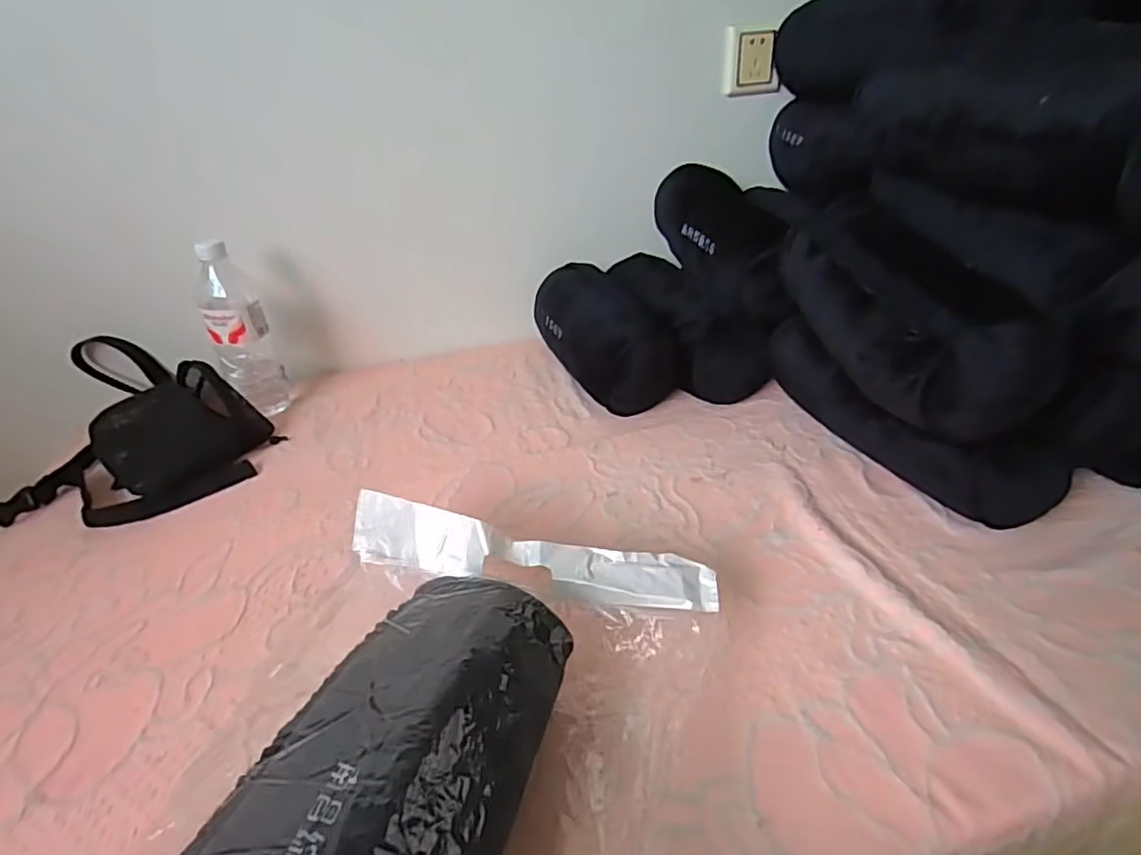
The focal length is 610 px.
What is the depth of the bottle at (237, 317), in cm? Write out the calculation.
Endpoints: (204, 241), (272, 416)
Physical size ≈ 24.6 cm
Size in pixels = √((272 − 204)² + (416 − 241)²) = 188 px
Distance from the camera = focal length × physical size / size in pixels = 610 × 24.6 / 188 = 79.8 cm
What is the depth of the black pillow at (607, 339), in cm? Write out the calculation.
Endpoints: (546, 277), (667, 397)
Physical size ≈ 23.4 cm
Size in pixels = √((667 − 546)² + (397 − 277)²) = 170 px
Distance from the camera = focal length × physical size / size in pixels = 610 × 23.4 / 170 = 84.0 cm
